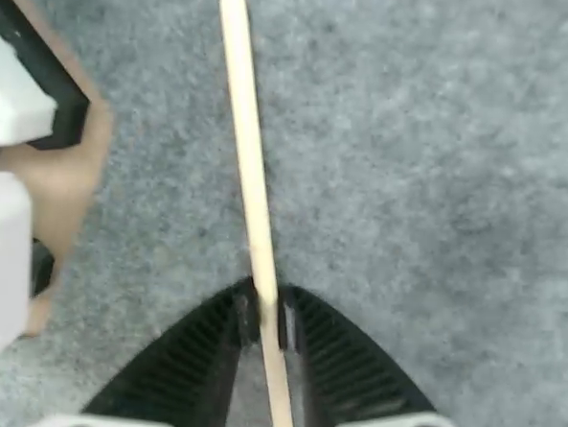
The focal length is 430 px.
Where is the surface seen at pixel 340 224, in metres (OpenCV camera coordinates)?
(0.017, 0.003, 0.132)

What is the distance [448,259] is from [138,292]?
0.331ft

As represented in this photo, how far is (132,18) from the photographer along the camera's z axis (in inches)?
4.64

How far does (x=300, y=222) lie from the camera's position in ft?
0.437

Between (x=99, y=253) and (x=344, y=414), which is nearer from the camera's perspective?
(x=344, y=414)

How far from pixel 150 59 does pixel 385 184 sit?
0.247 feet

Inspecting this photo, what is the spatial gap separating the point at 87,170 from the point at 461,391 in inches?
5.62

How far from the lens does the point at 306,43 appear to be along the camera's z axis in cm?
11.6

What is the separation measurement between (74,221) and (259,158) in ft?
0.214

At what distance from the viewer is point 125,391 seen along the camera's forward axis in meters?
0.084

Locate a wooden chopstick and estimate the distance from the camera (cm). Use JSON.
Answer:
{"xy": [246, 142], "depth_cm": 12.2}

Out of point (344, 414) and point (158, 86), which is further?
point (158, 86)

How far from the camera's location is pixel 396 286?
13.7 cm

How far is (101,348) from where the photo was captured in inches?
6.26

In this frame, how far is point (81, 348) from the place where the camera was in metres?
0.160

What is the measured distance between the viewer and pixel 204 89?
124 mm

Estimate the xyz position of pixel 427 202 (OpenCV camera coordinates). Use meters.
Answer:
(0.042, -0.003, 0.127)
